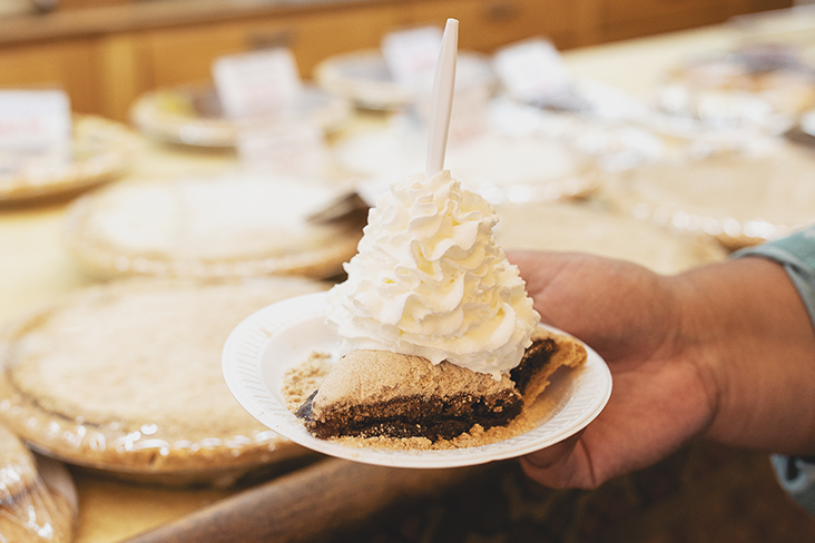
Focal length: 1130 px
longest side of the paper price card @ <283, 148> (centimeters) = 8
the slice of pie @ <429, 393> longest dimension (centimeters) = 12
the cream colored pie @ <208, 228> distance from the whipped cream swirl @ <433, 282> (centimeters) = 38
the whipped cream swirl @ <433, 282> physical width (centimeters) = 9
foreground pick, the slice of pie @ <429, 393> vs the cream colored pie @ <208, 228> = slice of pie
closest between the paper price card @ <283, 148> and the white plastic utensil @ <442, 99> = white plastic utensil
